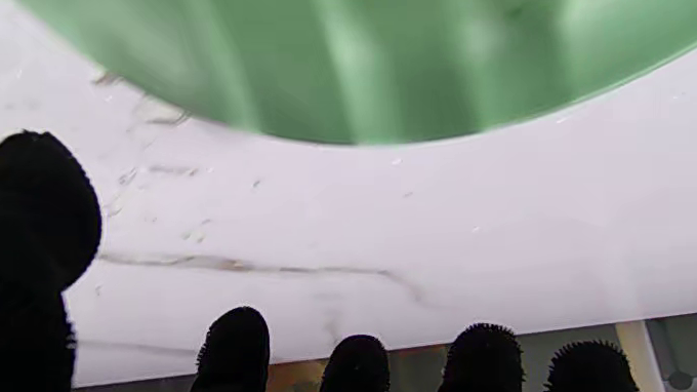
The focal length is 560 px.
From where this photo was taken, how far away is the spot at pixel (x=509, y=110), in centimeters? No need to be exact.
approximately 17 centimeters
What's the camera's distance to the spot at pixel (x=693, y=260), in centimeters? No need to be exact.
approximately 36 centimeters
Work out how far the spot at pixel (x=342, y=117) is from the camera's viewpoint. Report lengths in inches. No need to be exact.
approximately 7 inches
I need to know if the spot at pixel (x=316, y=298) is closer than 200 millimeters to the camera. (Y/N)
N
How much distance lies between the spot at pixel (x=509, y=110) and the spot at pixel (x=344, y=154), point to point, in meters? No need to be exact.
approximately 0.07 meters
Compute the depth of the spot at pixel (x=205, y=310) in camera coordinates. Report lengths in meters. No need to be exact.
approximately 0.37 meters
